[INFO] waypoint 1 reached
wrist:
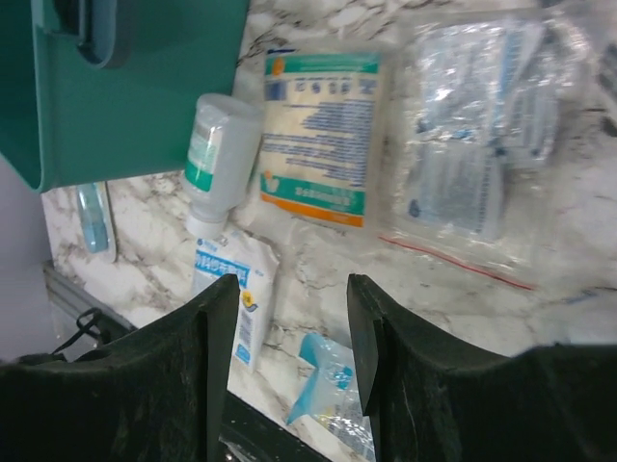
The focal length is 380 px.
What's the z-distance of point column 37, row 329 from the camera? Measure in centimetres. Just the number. 65.1
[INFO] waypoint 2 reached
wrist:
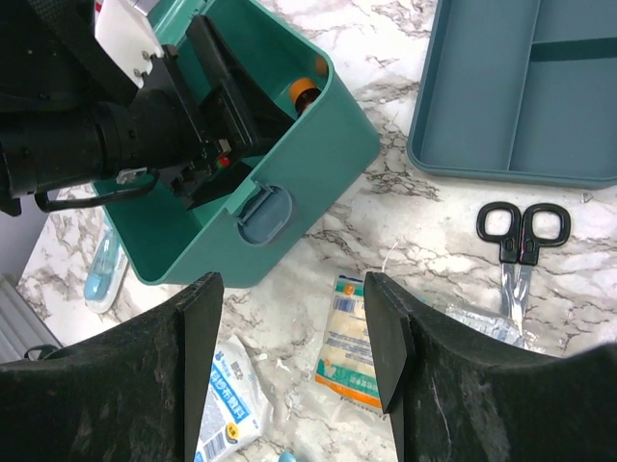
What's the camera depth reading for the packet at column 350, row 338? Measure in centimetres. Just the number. 31.0
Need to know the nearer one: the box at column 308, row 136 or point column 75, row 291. box at column 308, row 136
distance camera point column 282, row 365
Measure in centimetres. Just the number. 36.0
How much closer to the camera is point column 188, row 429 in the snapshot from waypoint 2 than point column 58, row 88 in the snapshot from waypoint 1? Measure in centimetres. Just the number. 8.1
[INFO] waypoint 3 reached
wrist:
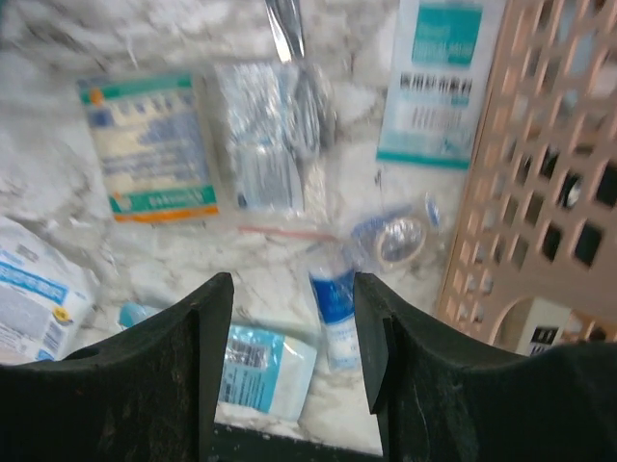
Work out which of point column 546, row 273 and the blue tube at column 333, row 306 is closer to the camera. point column 546, row 273
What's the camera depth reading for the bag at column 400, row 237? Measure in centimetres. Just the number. 25.3
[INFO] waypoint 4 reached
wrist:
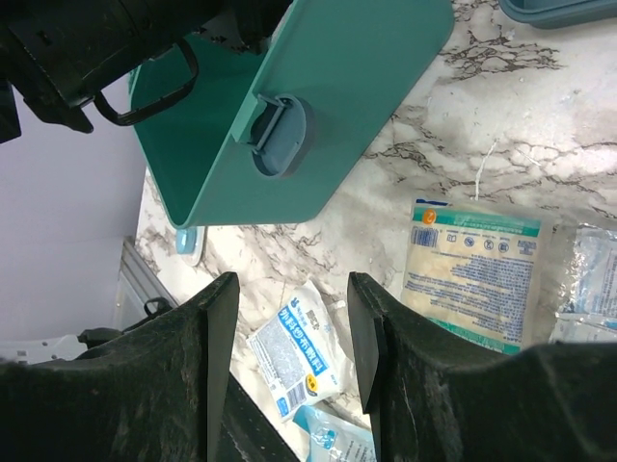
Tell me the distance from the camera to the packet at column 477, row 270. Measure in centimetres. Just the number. 21.5
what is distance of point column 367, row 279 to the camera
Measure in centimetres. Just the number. 13.2
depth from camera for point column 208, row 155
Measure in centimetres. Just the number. 35.6
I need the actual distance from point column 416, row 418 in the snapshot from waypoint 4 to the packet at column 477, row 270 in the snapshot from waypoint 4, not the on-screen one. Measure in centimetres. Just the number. 17.2
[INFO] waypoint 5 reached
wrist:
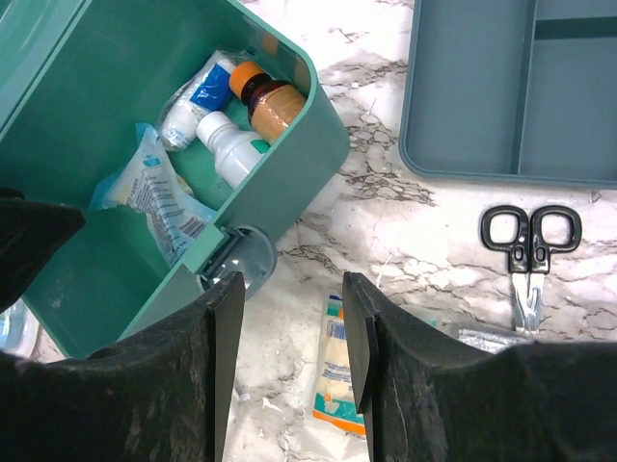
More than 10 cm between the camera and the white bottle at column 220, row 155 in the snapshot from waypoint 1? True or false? True
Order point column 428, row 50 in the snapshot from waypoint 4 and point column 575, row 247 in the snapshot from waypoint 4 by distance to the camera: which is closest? point column 575, row 247 in the snapshot from waypoint 4
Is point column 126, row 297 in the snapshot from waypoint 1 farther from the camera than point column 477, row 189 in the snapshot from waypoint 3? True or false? True
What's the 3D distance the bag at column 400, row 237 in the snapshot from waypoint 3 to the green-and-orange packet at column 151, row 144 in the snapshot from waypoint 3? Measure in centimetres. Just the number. 17.2
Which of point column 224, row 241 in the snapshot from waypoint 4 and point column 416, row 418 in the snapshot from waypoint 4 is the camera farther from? point column 224, row 241 in the snapshot from waypoint 4
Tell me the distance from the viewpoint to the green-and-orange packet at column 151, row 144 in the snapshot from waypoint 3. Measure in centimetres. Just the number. 23.8
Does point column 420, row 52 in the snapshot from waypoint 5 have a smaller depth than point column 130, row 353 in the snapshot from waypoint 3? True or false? False
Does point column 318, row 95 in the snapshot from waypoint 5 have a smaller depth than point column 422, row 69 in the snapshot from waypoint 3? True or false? True
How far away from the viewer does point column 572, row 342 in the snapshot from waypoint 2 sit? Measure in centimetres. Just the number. 26.0
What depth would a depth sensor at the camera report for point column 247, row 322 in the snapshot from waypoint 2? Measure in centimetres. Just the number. 38.7
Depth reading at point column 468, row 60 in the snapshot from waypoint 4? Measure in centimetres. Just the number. 24.0
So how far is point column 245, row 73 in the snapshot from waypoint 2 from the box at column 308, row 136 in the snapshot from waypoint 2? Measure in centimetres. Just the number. 6.7
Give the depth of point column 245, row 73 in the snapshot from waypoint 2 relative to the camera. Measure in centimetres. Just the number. 27.5
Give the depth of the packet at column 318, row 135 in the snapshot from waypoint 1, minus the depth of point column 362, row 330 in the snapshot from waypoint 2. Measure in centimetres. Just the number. -9.6
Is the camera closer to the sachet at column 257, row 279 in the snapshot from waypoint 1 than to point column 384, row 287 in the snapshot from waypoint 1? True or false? False
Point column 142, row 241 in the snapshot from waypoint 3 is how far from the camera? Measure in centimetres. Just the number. 28.8
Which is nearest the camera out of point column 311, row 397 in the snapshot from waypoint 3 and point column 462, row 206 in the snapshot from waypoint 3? point column 462, row 206 in the snapshot from waypoint 3
